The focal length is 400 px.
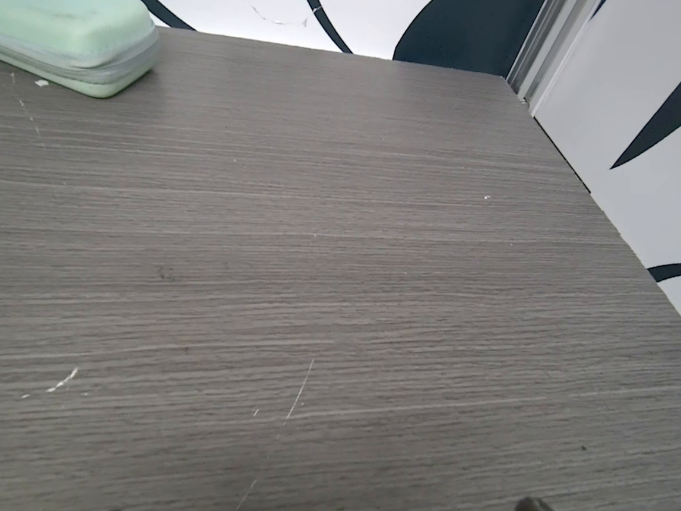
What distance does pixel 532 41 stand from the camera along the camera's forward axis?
16.88 inches

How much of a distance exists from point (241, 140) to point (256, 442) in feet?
0.61

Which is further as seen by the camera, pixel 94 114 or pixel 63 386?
pixel 94 114

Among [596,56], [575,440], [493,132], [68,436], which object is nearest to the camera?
[68,436]

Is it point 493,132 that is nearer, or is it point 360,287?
point 360,287

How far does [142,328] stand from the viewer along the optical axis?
16.5cm

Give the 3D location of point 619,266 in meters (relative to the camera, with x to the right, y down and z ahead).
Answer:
(0.185, 0.008, 0.271)

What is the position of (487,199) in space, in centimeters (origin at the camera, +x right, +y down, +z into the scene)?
(10.3, -3.6, 28.7)

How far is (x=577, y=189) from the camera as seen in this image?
323 millimetres

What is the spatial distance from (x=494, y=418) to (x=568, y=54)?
37.7 cm

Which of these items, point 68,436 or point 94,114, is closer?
point 68,436

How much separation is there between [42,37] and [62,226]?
12.2 centimetres

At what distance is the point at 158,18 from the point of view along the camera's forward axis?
1.214ft

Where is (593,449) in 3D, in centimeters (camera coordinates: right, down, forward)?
(11.3, 8.2, 17.7)

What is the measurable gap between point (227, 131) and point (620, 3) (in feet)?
1.16

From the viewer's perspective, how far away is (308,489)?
139 millimetres

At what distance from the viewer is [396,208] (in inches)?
10.08

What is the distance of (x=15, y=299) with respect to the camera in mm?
162

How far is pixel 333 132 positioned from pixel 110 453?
0.772ft

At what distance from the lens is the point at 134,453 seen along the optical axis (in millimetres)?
134

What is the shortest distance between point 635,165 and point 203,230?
13.64 inches

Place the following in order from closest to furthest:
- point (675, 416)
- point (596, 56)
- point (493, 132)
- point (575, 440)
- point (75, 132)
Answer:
1. point (575, 440)
2. point (675, 416)
3. point (75, 132)
4. point (493, 132)
5. point (596, 56)

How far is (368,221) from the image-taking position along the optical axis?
242 mm
